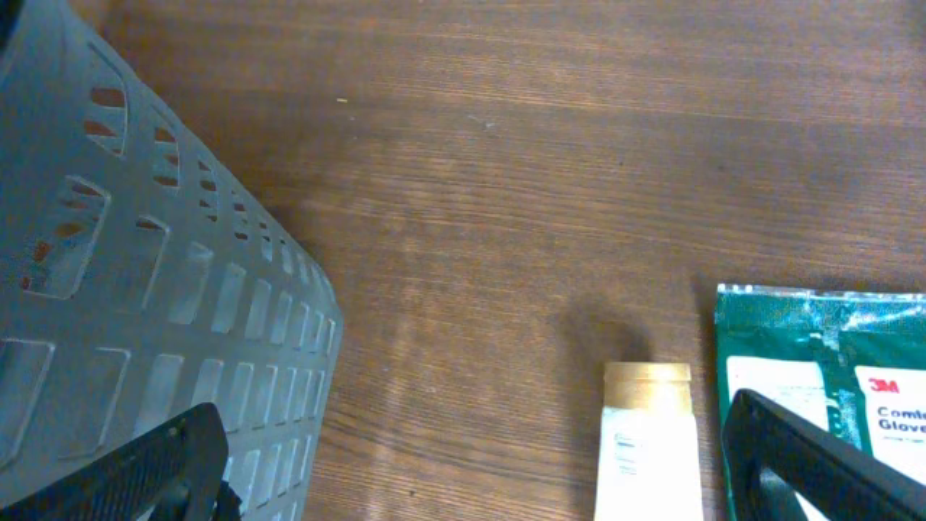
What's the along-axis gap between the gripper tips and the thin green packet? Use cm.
Estimated 15.8 cm.
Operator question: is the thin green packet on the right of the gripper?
yes
